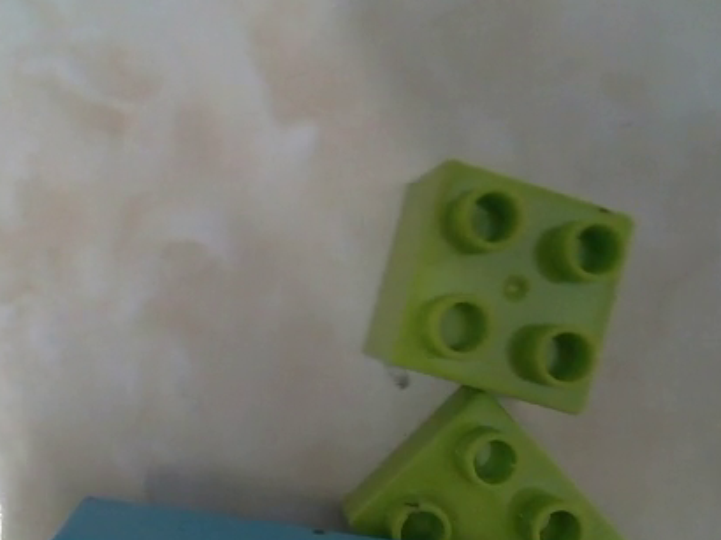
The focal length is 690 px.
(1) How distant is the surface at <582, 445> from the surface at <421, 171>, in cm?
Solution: Just about 5.7 cm.
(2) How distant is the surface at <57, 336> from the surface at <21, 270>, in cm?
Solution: Just about 1.2 cm.
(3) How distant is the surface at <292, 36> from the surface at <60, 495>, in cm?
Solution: Just about 8.7 cm.
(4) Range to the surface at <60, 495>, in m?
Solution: Roughly 0.109 m from the viewpoint.
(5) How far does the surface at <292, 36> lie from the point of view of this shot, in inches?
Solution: Somewhere near 4.8 in.
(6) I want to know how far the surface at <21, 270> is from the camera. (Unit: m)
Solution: Close to 0.109 m.
